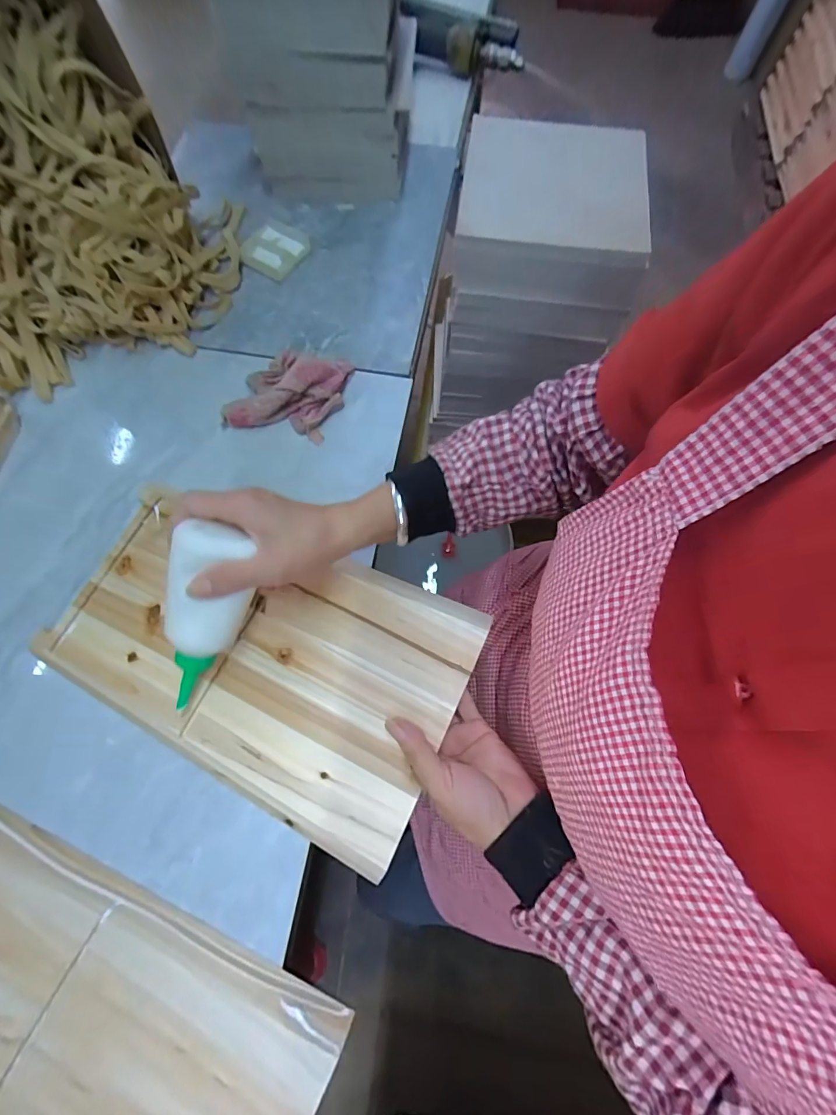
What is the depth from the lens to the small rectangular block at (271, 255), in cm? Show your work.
Edge pixels: (295, 228), (255, 270)
True span across the line of sight ~ 7.3 cm
Span in pixels = sqrt((295 - 255)**2 + (270 - 228)**2) = 58 px
Focal length ~ 440 px
Depth = focal length * true span / span in pixels = 440 * 7.3 / 58 = 55.4 cm
